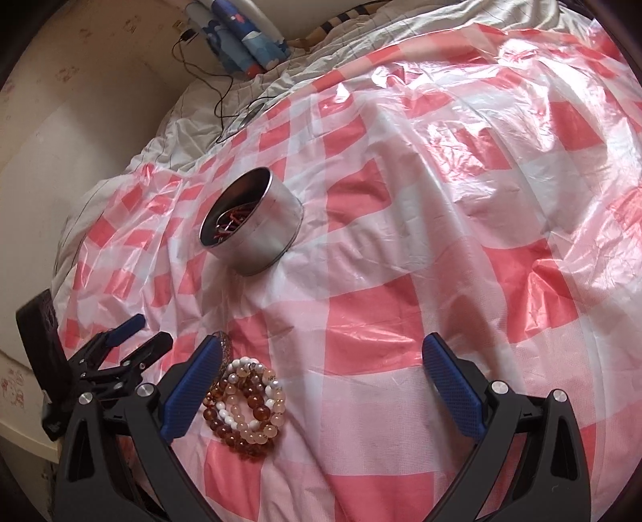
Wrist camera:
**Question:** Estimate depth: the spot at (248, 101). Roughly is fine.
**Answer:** About 63cm.

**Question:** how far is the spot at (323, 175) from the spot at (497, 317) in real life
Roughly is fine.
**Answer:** About 21cm.

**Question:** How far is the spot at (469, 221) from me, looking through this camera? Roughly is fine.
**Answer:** About 13cm.

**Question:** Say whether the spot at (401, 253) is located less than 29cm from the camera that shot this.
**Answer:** Yes.

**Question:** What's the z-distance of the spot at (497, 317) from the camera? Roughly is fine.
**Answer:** About 9cm.

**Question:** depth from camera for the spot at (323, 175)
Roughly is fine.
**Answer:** About 24cm.

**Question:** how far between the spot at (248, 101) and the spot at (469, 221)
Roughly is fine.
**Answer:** About 78cm.

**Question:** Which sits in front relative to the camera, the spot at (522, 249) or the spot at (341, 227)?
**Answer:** The spot at (522, 249).

